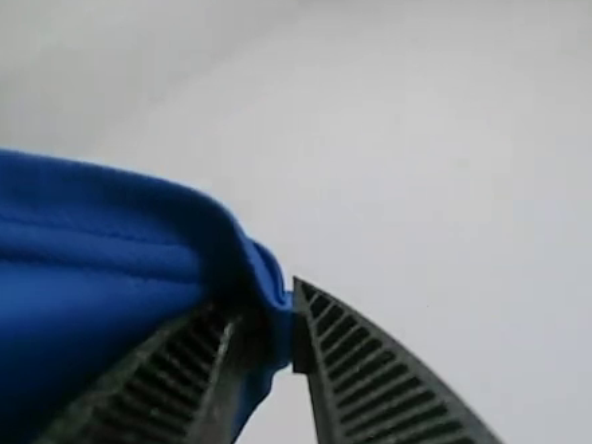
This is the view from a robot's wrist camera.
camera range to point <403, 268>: 411 millimeters
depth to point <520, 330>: 334 millimeters
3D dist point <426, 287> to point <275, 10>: 643 millimeters
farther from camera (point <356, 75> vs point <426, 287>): point <356, 75>
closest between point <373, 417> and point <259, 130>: point <373, 417>
